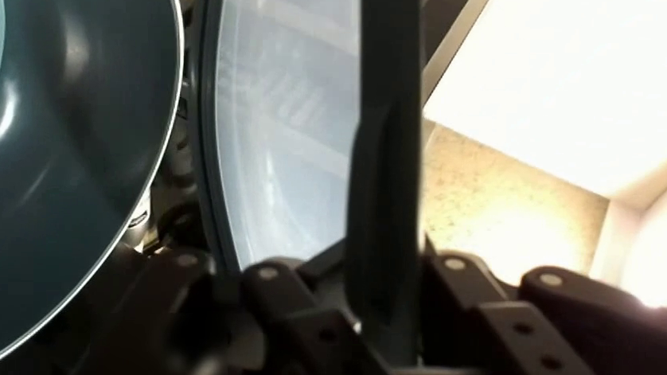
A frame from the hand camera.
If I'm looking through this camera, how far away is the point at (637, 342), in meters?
It's about 0.111 m away.
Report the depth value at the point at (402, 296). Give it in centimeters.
The camera is 11.9 cm from the point at (402, 296).
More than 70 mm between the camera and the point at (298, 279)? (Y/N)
Y
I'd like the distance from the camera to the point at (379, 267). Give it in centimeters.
Approximately 11.9 cm.
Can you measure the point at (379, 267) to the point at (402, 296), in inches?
~0.3 in
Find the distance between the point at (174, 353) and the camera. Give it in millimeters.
Its depth is about 97 mm.
